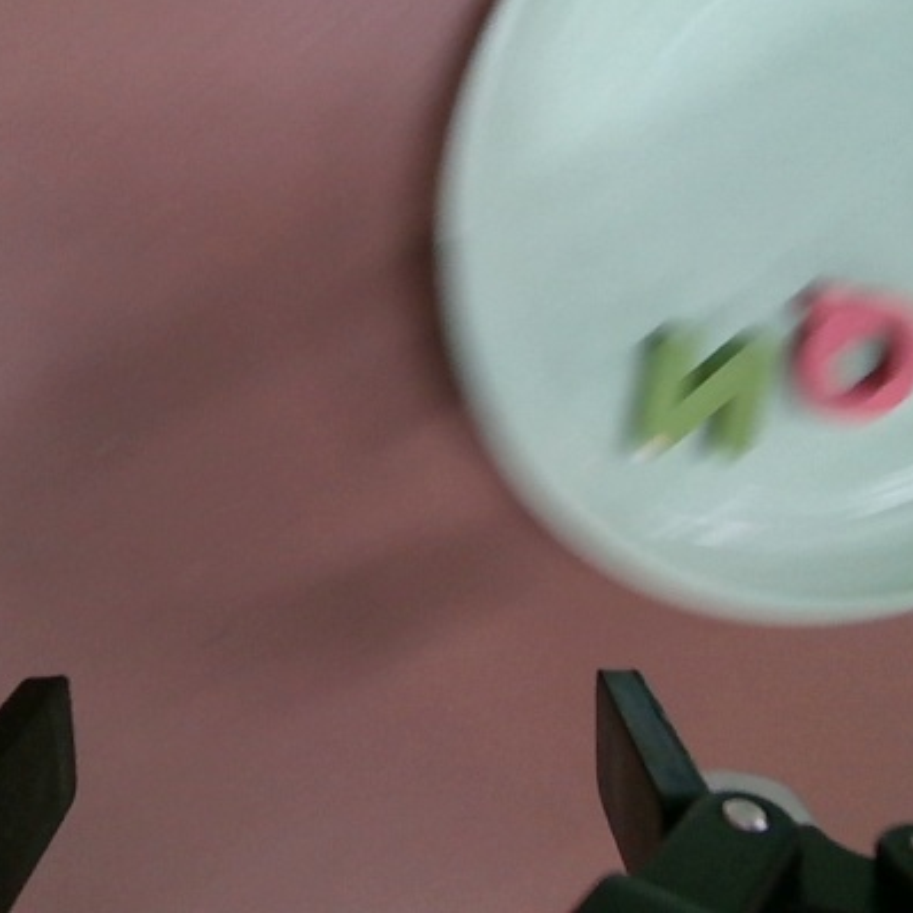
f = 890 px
In the pointing direction, the distance still to close between the jaws and the mint green plate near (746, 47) is 5 cm.
In image space, the end effector points at the mint green plate after moving up.
Compared with the fingertips, the mint green plate sits off to the side by 9 cm to the right.
